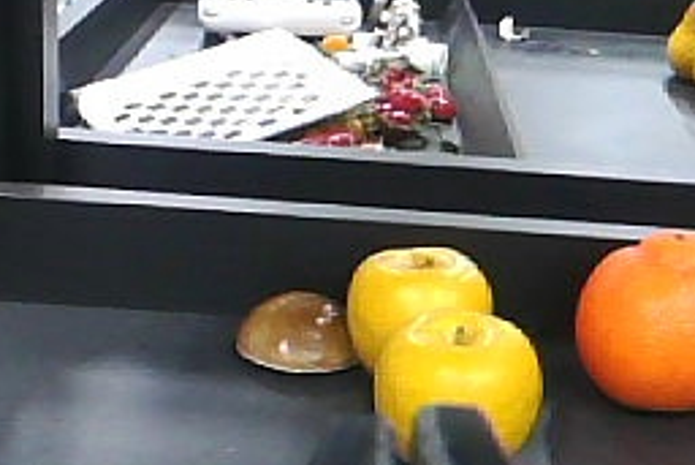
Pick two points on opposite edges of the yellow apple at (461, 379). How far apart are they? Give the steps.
Real size: about 8.1 cm
Opposite edges: (376, 379), (541, 379)
Size in the image = 541 - 376 = 165 px
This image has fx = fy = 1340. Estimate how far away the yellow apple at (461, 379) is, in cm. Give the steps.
Depth = focal length * real size / size in the image = 1340 * 8.1 / 165 = 65.8 cm
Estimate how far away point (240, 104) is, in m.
1.12
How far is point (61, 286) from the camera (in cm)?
81.1
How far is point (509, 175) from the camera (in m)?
0.90
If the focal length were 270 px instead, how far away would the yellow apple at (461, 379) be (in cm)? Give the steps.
Depth = focal length * real size / size in the image = 270 * 8.1 / 165 = 13.3 cm
